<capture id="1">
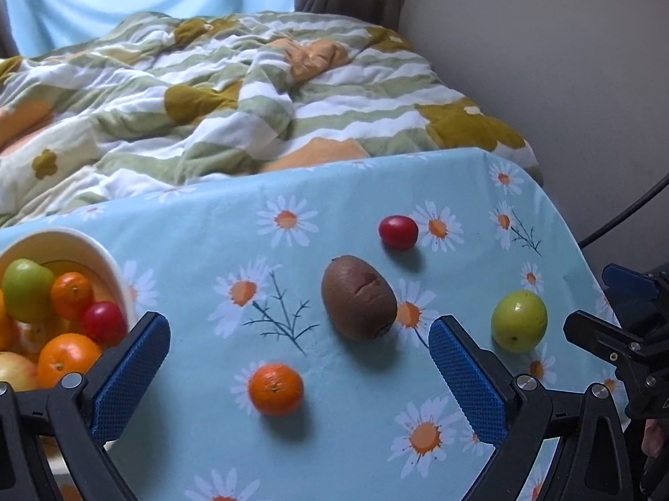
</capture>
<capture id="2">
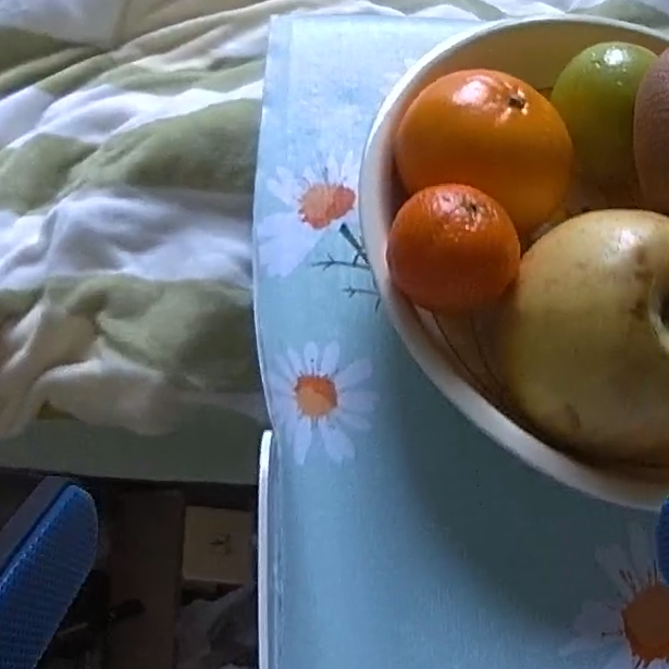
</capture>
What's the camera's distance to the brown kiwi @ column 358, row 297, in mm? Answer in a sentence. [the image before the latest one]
The distance from the camera to the brown kiwi @ column 358, row 297 is 201 mm.

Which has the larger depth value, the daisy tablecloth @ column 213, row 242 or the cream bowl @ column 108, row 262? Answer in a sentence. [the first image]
Between the daisy tablecloth @ column 213, row 242 and the cream bowl @ column 108, row 262, the more distant from the lens is the daisy tablecloth.

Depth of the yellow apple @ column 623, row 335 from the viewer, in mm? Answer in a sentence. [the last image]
The camera is separated from the yellow apple @ column 623, row 335 by 154 mm.

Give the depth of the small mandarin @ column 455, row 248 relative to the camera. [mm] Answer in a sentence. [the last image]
The range from the camera to the small mandarin @ column 455, row 248 is 173 mm.

